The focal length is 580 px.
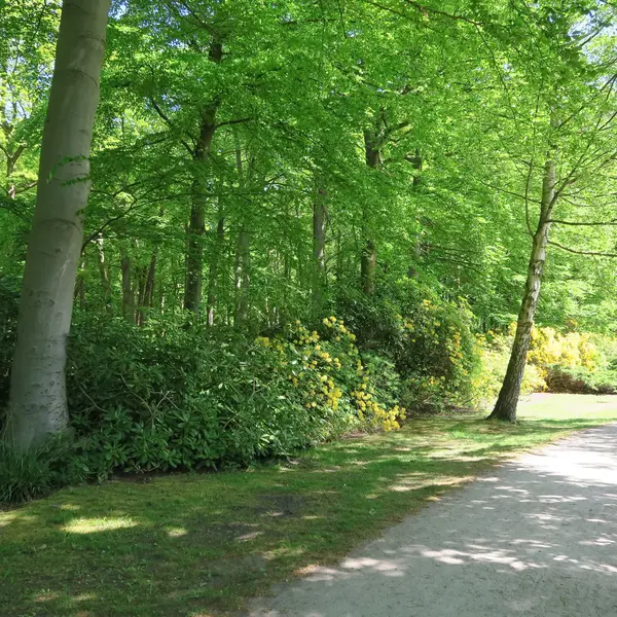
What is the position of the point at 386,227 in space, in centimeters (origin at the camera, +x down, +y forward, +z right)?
(-143, 1019, 137)

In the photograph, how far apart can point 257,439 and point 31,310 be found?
9.82 ft

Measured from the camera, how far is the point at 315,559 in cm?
396

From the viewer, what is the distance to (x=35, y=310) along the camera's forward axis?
552 cm

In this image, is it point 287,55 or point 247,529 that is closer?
point 247,529

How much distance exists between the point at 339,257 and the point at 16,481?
395 inches

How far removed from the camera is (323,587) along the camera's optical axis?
11.6 ft

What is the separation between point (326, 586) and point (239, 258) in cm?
494

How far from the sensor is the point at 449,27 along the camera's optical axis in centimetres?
696

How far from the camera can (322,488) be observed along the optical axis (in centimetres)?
593

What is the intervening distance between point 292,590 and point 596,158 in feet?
33.7

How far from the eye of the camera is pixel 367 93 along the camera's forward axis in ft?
31.5

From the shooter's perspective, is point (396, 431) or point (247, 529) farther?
point (396, 431)

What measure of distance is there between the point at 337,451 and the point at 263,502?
2910 millimetres

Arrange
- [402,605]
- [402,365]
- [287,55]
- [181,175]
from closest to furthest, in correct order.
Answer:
[402,605]
[181,175]
[287,55]
[402,365]

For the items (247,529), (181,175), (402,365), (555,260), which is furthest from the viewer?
(555,260)

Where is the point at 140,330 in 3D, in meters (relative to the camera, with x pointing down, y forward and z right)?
(0.28, 7.25, -2.12)

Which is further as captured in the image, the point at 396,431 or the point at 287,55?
the point at 396,431

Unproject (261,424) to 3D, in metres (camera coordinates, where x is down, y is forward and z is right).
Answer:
(1.48, 7.36, -0.60)

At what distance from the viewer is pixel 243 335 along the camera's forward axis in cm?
805

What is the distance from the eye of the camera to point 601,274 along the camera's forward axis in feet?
50.9

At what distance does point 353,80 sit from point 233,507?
23.7 ft

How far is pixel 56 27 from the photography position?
877 centimetres
